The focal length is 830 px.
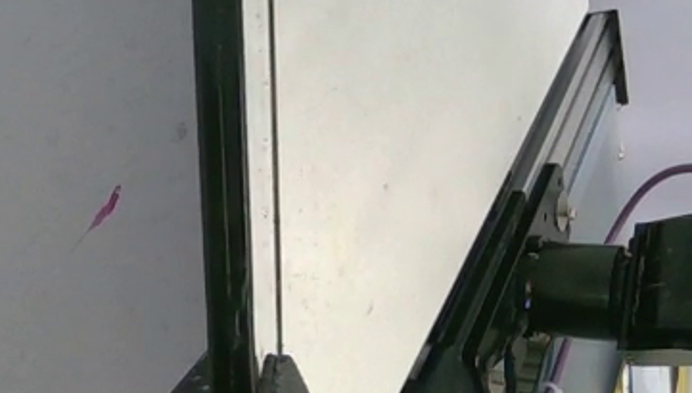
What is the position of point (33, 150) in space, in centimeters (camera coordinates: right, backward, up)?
(-8.2, -21.4, 1.2)

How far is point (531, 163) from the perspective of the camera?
1.898 feet

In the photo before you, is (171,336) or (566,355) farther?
(566,355)

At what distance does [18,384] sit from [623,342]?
38.2 cm

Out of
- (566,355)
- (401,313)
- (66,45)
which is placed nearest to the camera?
(66,45)

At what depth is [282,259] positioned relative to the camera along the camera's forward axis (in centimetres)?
31.7

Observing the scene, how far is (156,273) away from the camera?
256 mm

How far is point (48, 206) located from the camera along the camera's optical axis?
0.22 m

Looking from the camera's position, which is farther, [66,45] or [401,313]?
[401,313]

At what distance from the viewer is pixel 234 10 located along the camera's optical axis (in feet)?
0.33

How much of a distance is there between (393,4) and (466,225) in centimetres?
14.6

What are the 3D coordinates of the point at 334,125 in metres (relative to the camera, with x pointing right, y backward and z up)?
(-0.006, -0.351, 0.029)

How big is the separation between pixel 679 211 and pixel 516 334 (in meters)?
0.38

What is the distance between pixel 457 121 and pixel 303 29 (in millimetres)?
158

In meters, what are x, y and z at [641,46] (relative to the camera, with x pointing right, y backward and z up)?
(0.253, -0.755, 0.127)

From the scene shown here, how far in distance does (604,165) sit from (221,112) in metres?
0.71

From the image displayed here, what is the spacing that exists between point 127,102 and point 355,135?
0.14 meters

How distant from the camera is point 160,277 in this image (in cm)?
25.7

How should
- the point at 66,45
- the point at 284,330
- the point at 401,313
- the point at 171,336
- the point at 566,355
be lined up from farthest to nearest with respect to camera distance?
the point at 566,355 > the point at 401,313 > the point at 284,330 > the point at 171,336 > the point at 66,45

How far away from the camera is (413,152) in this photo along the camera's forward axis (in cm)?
41.7

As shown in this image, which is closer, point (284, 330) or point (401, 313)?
point (284, 330)

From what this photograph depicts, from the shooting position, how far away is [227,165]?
9.9 cm

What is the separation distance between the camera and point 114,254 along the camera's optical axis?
0.24 meters
